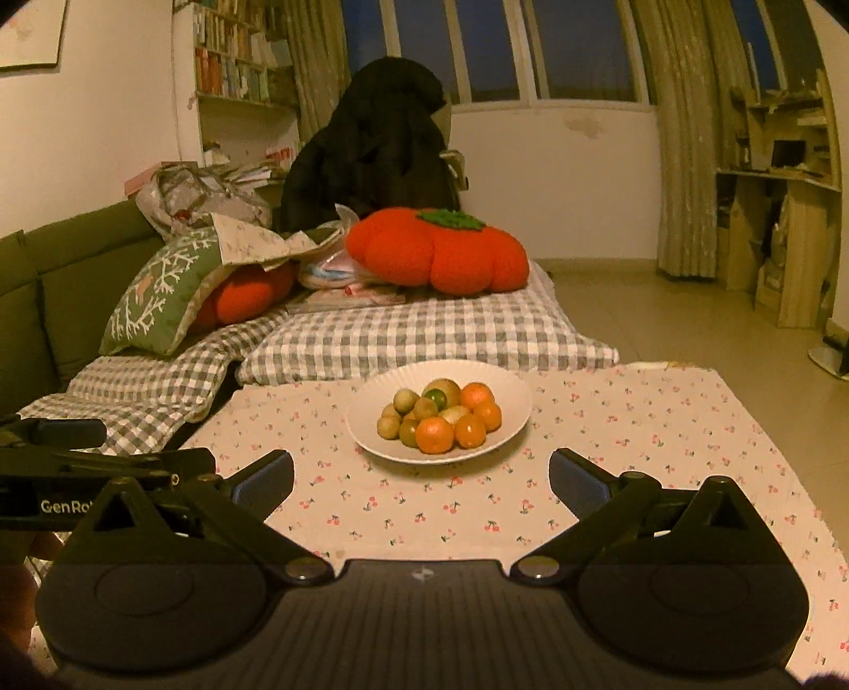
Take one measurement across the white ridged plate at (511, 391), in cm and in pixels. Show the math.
Real size ≈ 21.3 cm
Opposite edges: (345, 417), (531, 407)
Size in pixels = sqrt((531 - 345)^2 + (417 - 407)^2) = 186 px
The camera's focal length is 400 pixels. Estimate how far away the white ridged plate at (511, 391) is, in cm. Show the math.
Distance from the camera = focal length * real size / size in pixels = 400 * 21.3 / 186 = 45.8 cm
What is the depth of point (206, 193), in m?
1.091
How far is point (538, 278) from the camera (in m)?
0.891
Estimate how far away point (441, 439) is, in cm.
38.3
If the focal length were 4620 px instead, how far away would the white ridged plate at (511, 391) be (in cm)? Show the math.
Distance from the camera = focal length * real size / size in pixels = 4620 * 21.3 / 186 = 529.1 cm
